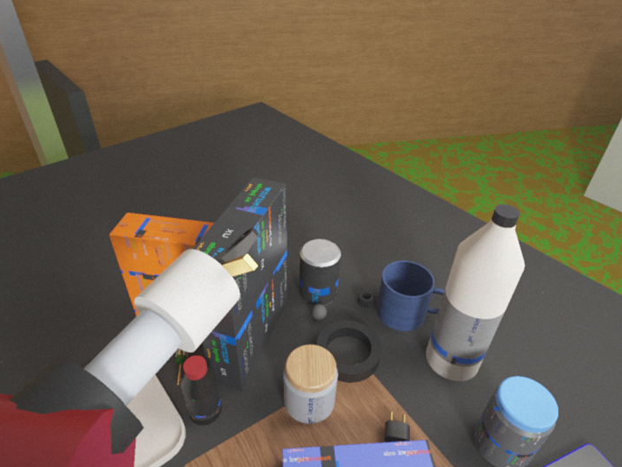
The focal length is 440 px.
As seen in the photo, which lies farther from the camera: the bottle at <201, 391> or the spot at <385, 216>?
the spot at <385, 216>
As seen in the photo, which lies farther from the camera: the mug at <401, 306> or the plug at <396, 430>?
the mug
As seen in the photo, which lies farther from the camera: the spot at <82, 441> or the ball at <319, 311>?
the ball at <319, 311>
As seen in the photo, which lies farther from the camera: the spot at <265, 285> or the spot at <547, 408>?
the spot at <265, 285>
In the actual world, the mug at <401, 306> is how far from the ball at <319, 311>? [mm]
146 mm
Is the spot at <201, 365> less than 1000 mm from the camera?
yes
